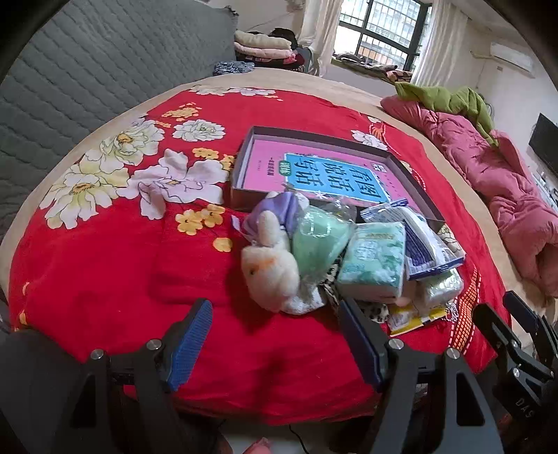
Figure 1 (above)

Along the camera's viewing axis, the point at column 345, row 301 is 108 mm out.
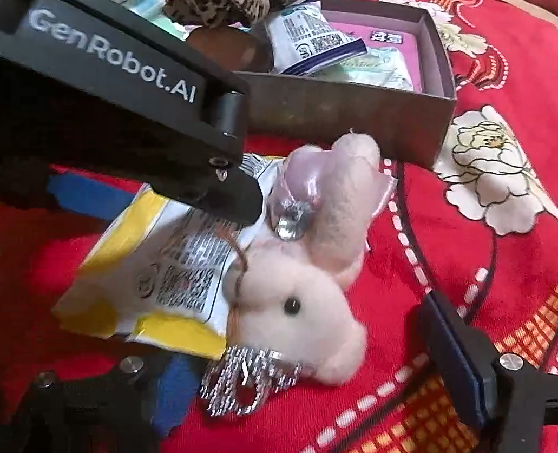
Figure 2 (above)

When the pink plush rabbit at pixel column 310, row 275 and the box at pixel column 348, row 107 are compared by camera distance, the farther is the box.
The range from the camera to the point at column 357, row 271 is 111 mm.
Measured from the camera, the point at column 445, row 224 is 130 mm away.
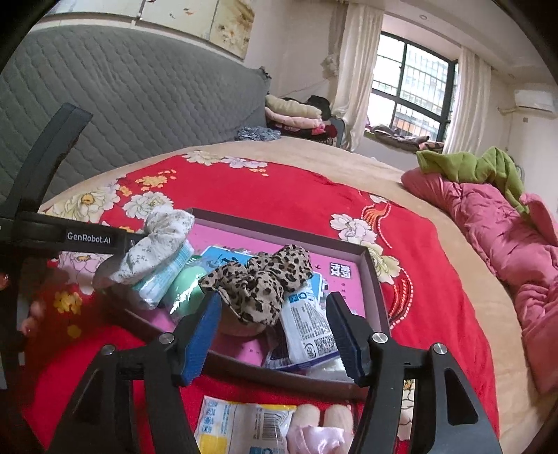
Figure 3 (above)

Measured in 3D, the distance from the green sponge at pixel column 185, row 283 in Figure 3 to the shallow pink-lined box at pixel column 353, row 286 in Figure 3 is 211 mm.
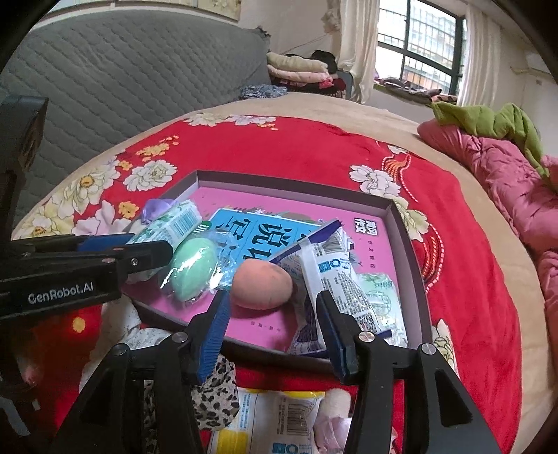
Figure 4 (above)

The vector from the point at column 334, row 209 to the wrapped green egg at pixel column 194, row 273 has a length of 207 mm.
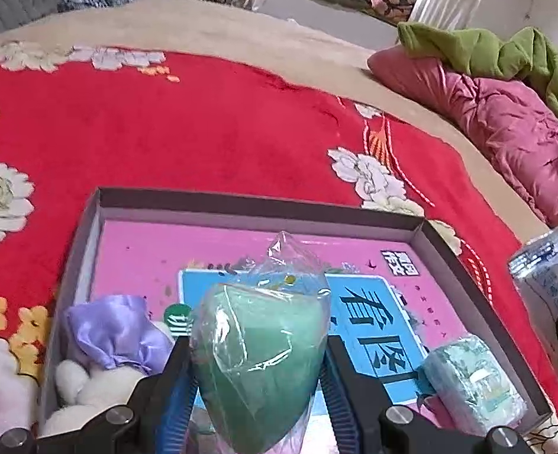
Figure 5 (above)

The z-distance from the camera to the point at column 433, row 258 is 326 mm.
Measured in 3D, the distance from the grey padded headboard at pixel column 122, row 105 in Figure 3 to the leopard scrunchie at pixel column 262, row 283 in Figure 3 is 767 mm.
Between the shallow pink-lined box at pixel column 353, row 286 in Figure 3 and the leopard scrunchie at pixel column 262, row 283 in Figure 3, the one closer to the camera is the leopard scrunchie.
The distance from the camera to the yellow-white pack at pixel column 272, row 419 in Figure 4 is 104 mm.
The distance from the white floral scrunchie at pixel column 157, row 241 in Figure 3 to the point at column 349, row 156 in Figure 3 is 1415 mm.
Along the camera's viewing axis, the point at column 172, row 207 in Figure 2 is 133 mm out.
